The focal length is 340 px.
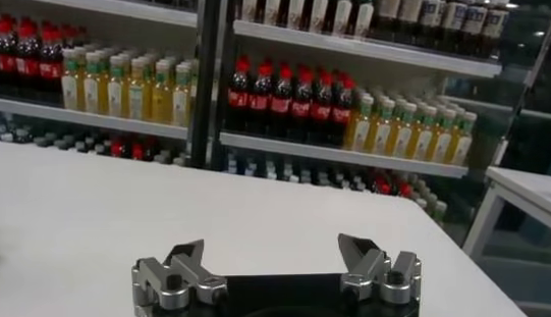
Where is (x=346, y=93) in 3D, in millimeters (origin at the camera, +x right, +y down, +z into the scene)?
(236, -215, 1138)

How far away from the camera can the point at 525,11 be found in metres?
1.080

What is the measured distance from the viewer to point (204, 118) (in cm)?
104.6

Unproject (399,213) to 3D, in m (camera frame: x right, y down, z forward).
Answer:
(0.229, 0.102, 0.627)

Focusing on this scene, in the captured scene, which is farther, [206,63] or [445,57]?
[445,57]

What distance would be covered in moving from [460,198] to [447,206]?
81 mm

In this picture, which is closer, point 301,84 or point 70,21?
point 301,84

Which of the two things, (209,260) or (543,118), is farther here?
(543,118)

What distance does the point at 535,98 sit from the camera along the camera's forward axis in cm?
191.3

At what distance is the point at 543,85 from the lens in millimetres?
1893

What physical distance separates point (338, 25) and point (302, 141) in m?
0.385

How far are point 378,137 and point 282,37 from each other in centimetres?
46.4

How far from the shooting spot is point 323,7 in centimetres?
106.9

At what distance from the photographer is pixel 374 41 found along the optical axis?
1109 millimetres

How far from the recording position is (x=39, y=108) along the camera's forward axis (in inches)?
42.70

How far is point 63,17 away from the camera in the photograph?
4.286 ft

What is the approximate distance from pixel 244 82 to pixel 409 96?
0.649 metres

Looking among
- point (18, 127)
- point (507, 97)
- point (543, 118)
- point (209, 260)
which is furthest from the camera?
point (543, 118)

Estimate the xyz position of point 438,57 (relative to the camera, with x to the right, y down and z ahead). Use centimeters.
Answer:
(51.5, -31.8, 109.2)

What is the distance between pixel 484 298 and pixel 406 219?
19.1cm

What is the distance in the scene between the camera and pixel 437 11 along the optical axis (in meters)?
1.082

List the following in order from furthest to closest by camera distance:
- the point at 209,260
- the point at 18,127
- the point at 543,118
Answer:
the point at 543,118, the point at 18,127, the point at 209,260

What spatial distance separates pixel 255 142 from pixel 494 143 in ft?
2.561
